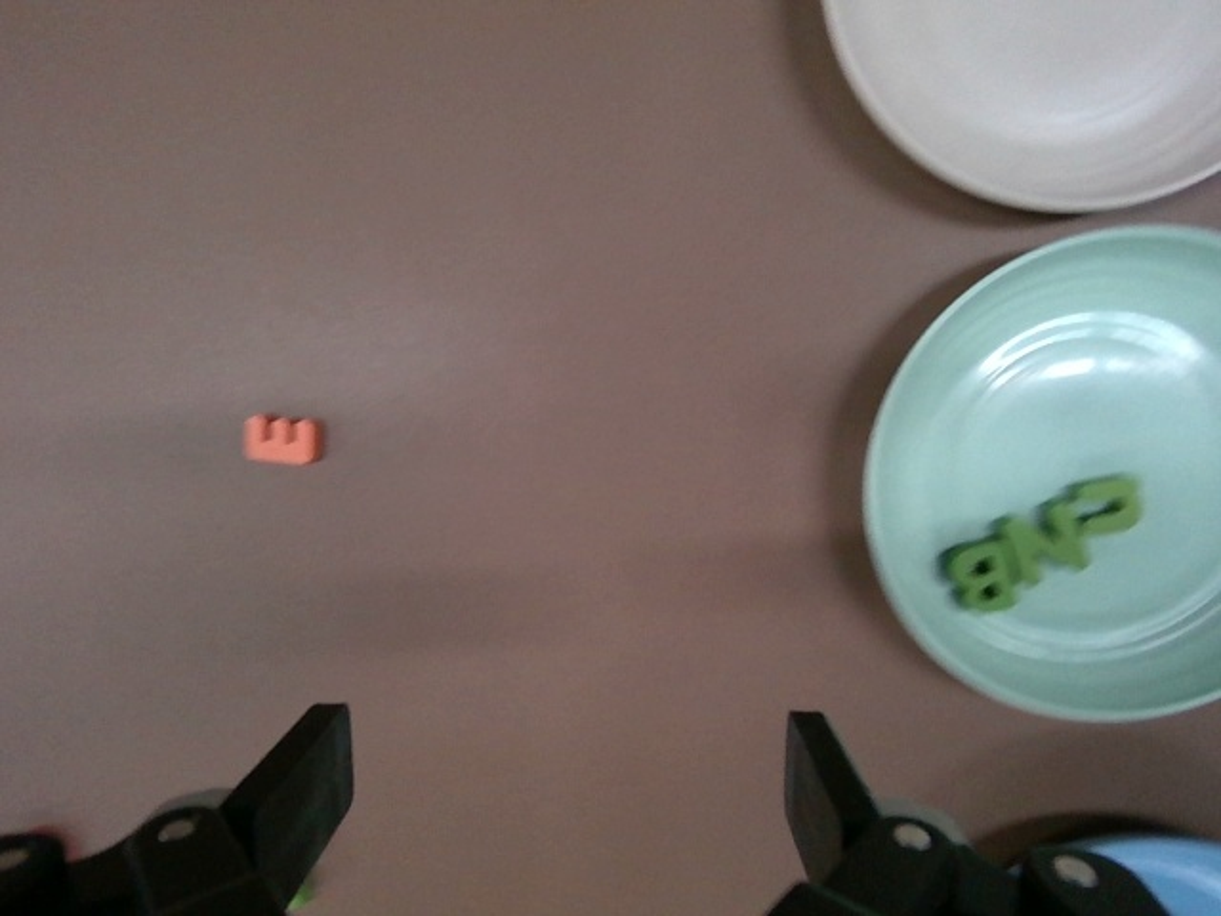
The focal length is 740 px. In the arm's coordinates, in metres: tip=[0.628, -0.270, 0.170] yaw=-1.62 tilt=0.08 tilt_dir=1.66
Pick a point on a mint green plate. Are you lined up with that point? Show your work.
Mint green plate: at (1071, 371)
Where the gripper would land: (624, 563)
Error right in the picture ≈ 0.189 m
Error up in the picture ≈ 0.084 m
Picture right, in the arm's axes = (cos(yaw), sin(yaw)) = (cos(-1.62), sin(-1.62)) = (-0.049, -0.999)
Picture up, in the arm's axes = (-sin(yaw), cos(yaw)) = (0.999, -0.049)
Move = error right * picture right + error up * picture up = 0.189 * (-0.049, -0.999) + 0.084 * (0.999, -0.049) = (0.075, -0.193) m
Goal = tip + move = (0.628, -0.270) + (0.075, -0.193) = (0.703, -0.463) m
Distance to move = sqrt(0.075^2 + (-0.193)^2) = 0.207 m
Lined up (within 0.02 m)? 0.207 >= 0.02, so no
